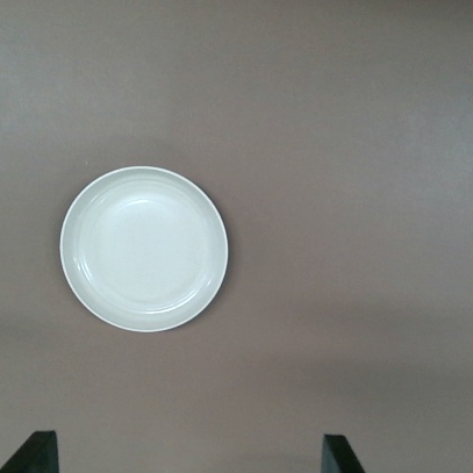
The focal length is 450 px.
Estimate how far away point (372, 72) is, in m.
0.519
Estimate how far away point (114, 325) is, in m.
0.578
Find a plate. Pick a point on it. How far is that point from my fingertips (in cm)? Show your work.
Where the fingertips would meet: pixel (194, 444), depth ≈ 16.4 cm
Plate: pixel (144, 243), depth ≈ 55.2 cm
Forward = object depth - fingertip depth = 55.2 - 16.4 = 38.8 cm
Right of the fingertips ≈ -8.6 cm
Down from the fingertips ≈ -10.5 cm
Total distance = √(forward² + right² + down²) = √(38.8² + (-8.6)² + (-10.5)²) = 41.1 cm
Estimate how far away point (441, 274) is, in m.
0.569
